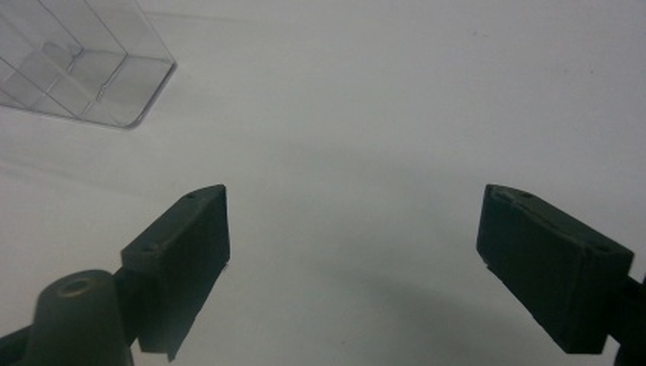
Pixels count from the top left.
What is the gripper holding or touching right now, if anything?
The gripper isn't holding anything.
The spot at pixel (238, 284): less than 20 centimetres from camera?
Yes.
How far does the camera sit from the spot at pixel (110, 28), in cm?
17.8
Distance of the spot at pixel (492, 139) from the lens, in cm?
16.2
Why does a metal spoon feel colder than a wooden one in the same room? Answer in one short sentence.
Metal conducts heat away from your hand faster than wood does.
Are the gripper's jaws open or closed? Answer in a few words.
Open, with a wide gap
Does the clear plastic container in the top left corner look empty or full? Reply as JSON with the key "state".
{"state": "empty"}
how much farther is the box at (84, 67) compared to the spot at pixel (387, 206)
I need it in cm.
3.2
